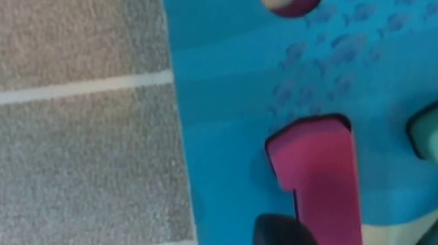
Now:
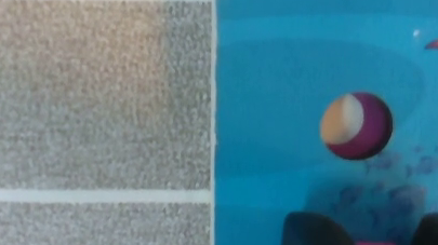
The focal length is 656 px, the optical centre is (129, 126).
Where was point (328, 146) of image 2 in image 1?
[271, 9]
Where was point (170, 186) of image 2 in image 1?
[134, 71]
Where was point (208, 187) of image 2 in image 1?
[168, 67]
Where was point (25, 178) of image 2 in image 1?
[1, 81]
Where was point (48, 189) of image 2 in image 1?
[23, 89]
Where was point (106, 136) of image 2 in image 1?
[69, 32]
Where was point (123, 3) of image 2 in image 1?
out of view
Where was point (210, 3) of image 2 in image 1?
out of view
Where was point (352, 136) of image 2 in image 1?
out of view
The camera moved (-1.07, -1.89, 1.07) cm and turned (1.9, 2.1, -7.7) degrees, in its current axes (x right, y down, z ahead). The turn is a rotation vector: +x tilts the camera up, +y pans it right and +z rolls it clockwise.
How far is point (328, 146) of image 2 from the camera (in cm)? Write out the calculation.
Match in image 1: (271, 9)
Lens distortion: small
With the camera's turn undone = (271, 9) rotated by (-1.9, -2.1, 7.7) degrees = (258, 50)
Shift in y = 50 - 146 = -96 px
Pixels from centre = 50 - 126 = -76 px
Depth = (focal length · move down - pixels from centre · move ahead) / shift = (656 · (-1.89) - (-76) · 1.07) / (-96) = (-1239.84 - (-81.32)) / (-96) = -1158.52 / (-96) = 12.1 cm
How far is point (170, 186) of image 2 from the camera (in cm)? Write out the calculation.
Match in image 1: (134, 71)
Lens distortion: small
With the camera's turn undone = (134, 71) rotated by (-1.9, -2.1, 7.7) degrees = (116, 92)
Shift in y = 92 - 186 = -94 px
Pixels from centre = 92 - 126 = -34 px
Depth = (focal length · move down - pixels from centre · move ahead) / shift = (656 · (-1.89) - (-34) · 1.07) / (-94) = (-1239.84 - (-36.38)) / (-94) = -1203.46 / (-94) = 12.8 cm
